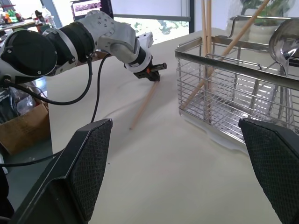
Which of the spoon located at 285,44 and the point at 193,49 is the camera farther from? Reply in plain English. Probably the point at 193,49.
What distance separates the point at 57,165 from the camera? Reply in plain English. I'd estimate 2.4 in.
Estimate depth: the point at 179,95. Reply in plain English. It's roughly 14.2 in from the lens.
